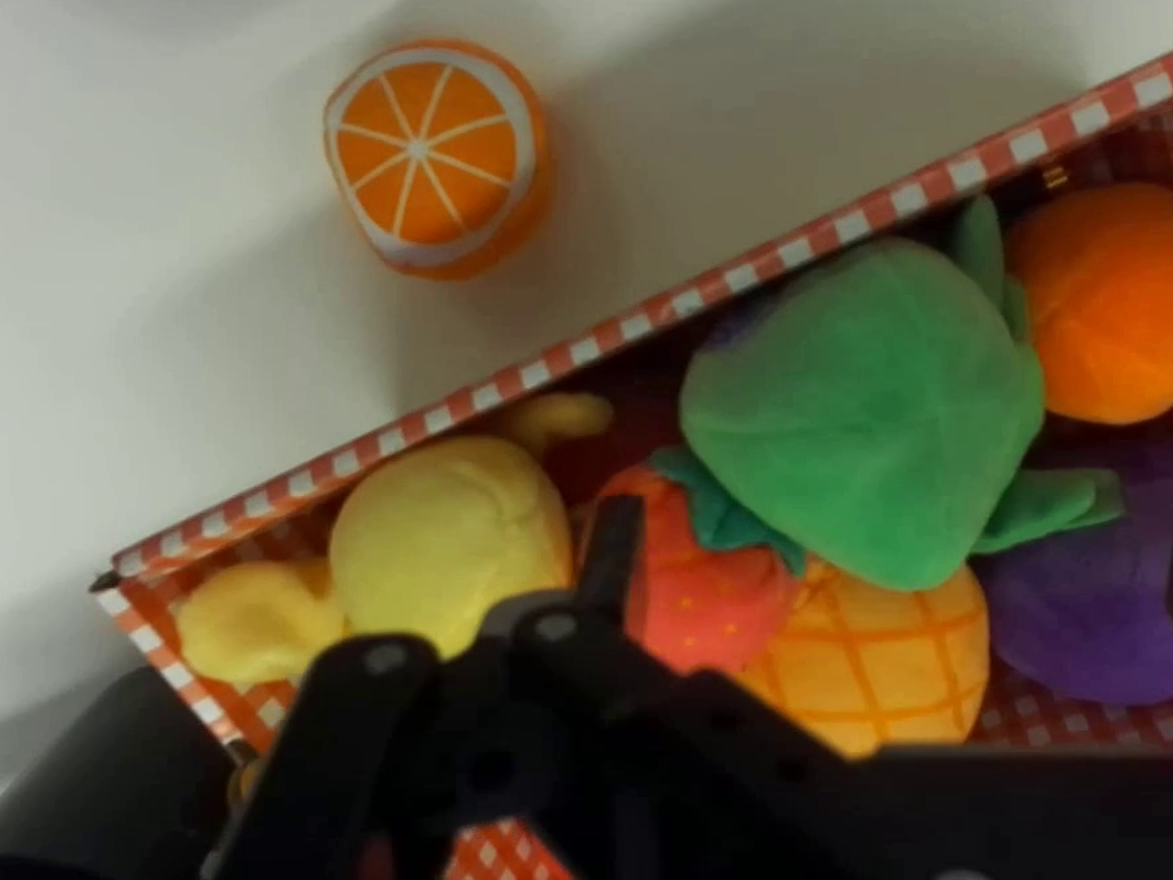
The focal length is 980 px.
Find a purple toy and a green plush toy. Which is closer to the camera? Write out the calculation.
Purple toy: at (1088, 635), depth ≈ 23.2 cm
Green plush toy: at (863, 391), depth ≈ 17.1 cm
Depths: 17.1 < 23.2
Answer: green plush toy
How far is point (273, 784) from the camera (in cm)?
8.9
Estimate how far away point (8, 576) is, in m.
0.32
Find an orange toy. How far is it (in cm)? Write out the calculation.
Position in the image: (436, 128)
Endpoints: (383, 53), (503, 256)
Span in the image = √((503 - 383)² + (256 - 53)²) = 236 px
Actual span ≈ 5.3 cm
Depth = focal length · actual span / span in the image = 980 · 5.3 / 236 = 22.0 cm
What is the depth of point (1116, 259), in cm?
21.6
